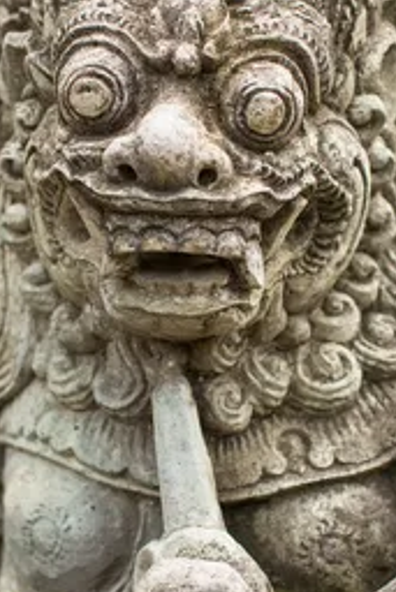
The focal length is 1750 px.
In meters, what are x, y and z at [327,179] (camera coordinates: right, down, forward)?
(0.12, -0.11, 1.68)

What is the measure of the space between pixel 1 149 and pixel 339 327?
0.45 meters

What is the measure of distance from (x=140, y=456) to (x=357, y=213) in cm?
34

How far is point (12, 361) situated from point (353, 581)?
0.45 metres

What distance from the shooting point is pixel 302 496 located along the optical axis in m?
1.79

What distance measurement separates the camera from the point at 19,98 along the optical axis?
1.88 meters

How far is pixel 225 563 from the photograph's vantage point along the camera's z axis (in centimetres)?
158

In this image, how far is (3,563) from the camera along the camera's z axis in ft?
6.33

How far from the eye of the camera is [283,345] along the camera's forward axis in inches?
69.9

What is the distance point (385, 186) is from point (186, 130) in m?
0.32

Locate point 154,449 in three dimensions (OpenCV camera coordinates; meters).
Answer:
(-0.05, 0.16, 1.79)

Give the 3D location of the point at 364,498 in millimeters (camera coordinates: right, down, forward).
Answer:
(172, 209, 1794)

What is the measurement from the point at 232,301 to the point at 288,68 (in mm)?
228

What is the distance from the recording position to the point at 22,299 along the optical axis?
1.90 m

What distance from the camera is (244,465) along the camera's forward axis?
1.77m

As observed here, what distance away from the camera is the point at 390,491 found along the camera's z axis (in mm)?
1815

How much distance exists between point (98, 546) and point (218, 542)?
0.26 meters

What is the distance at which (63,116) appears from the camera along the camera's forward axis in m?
1.66
